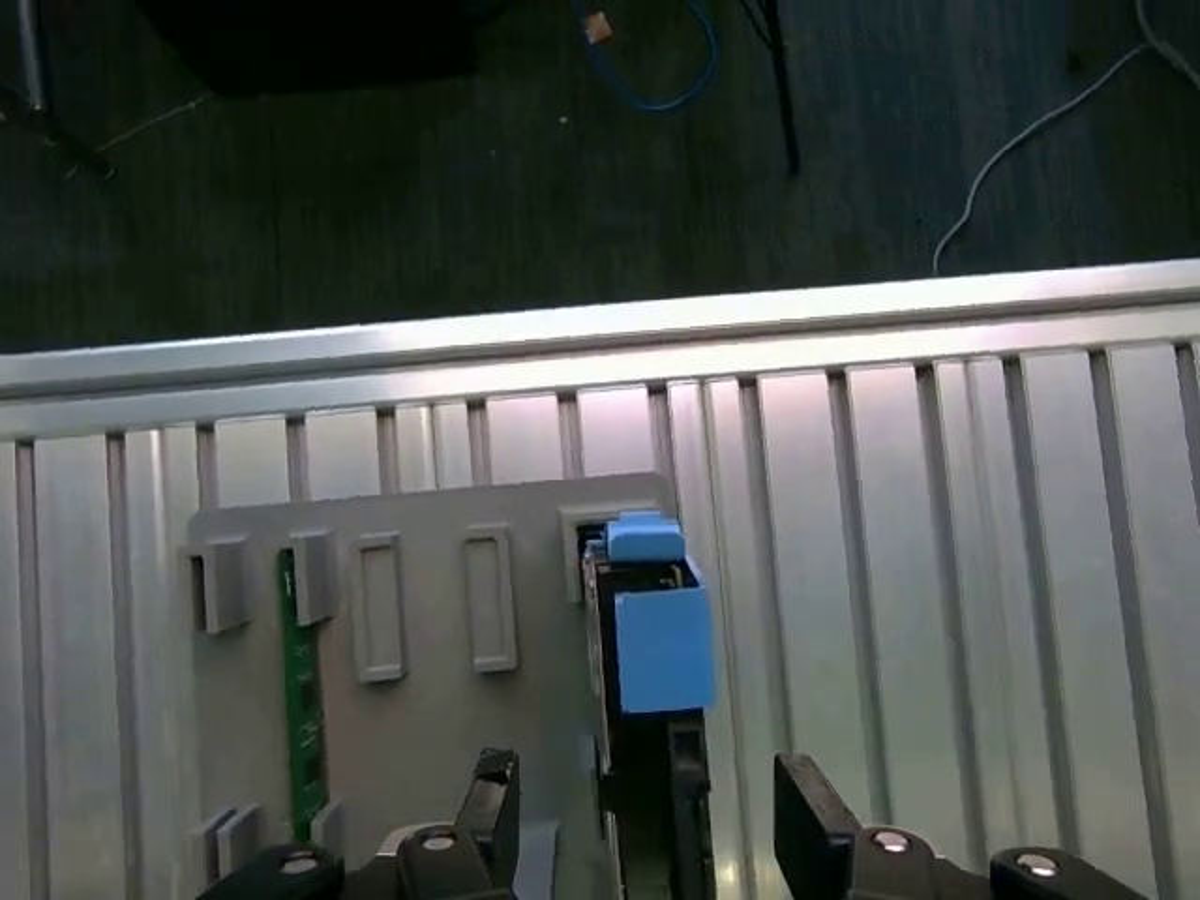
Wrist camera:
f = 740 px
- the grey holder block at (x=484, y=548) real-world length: 5.8cm
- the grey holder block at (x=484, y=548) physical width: 1.9cm
